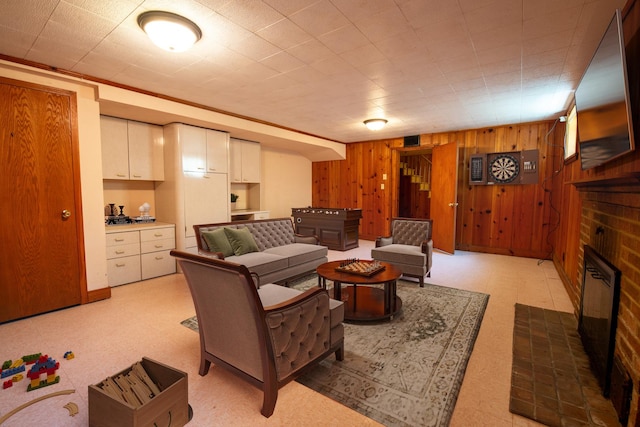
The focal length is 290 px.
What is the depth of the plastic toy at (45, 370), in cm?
204.9
